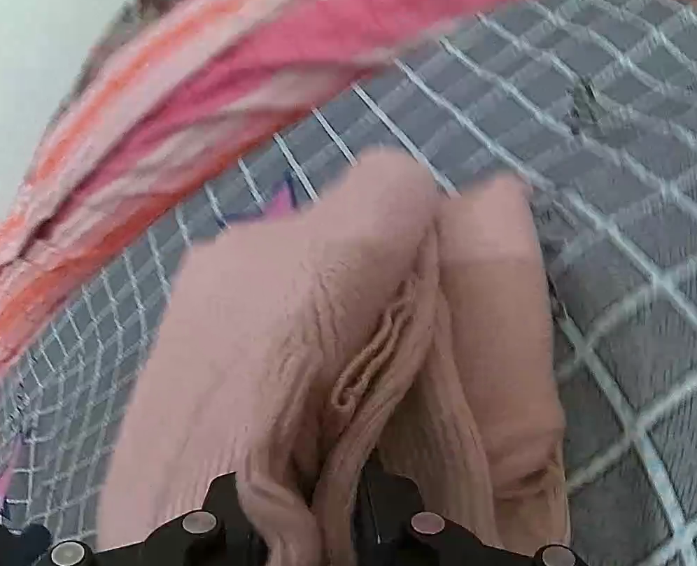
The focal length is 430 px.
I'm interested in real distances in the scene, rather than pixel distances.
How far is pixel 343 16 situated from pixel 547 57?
0.613 feet

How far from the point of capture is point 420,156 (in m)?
0.291

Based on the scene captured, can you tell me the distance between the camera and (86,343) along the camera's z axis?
444mm

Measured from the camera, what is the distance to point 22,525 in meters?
0.302

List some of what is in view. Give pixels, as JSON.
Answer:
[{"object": "garment", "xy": [305, 345]}]

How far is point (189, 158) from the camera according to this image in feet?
1.453

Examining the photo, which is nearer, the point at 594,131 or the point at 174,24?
the point at 594,131

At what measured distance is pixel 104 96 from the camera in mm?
430

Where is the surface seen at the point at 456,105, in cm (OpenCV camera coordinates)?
(8.0, -13.1, 29.3)

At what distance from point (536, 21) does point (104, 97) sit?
0.467 metres

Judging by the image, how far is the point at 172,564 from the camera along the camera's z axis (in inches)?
2.32

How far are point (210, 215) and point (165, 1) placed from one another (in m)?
0.329

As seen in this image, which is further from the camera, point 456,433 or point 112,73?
point 112,73

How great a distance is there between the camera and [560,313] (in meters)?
0.157

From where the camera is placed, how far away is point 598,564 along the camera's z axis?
9.1 cm

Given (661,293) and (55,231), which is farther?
(55,231)

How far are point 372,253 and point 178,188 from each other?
1.315 feet

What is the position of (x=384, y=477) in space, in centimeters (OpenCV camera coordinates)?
(0.9, 4.5, 9.4)
